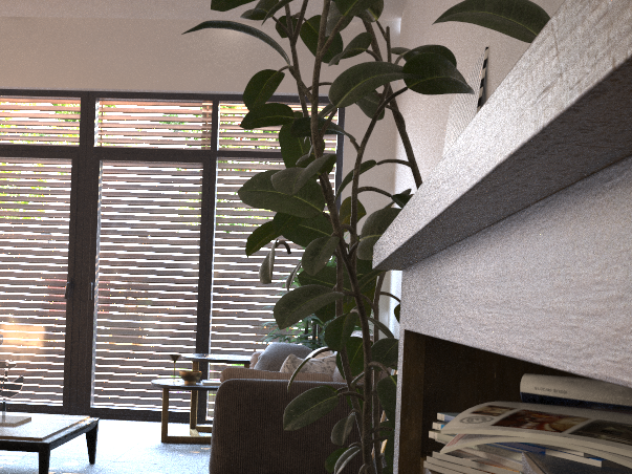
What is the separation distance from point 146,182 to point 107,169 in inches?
14.7

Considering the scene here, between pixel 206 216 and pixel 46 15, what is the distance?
7.04 ft

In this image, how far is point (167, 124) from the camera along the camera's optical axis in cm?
834

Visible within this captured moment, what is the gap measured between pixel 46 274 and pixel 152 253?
3.23ft

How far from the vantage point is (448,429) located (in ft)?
3.71

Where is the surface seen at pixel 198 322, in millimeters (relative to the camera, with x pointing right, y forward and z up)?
(-1036, 8119, -752)

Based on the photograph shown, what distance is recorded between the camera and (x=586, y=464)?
1.04m

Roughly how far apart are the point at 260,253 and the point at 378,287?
5878 mm

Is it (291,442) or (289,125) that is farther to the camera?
(291,442)

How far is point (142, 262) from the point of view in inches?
324

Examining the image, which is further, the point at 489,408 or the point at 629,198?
the point at 489,408

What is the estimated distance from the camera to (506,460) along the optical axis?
114cm

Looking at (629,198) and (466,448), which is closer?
(629,198)

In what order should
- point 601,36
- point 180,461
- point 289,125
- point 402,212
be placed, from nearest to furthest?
point 601,36 → point 402,212 → point 289,125 → point 180,461

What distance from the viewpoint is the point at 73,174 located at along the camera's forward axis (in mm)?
8234

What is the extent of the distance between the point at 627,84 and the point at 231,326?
8006 millimetres

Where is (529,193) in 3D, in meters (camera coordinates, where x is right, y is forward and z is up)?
(0.12, 0.52, 0.02)

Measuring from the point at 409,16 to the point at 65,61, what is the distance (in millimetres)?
3056

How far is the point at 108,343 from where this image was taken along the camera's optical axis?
8190 millimetres

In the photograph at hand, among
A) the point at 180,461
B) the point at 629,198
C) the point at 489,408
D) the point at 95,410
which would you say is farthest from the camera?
the point at 95,410

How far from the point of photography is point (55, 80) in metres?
8.20

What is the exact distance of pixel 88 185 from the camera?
8225mm

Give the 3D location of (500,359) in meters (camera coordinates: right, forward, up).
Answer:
(0.29, 1.46, -0.19)
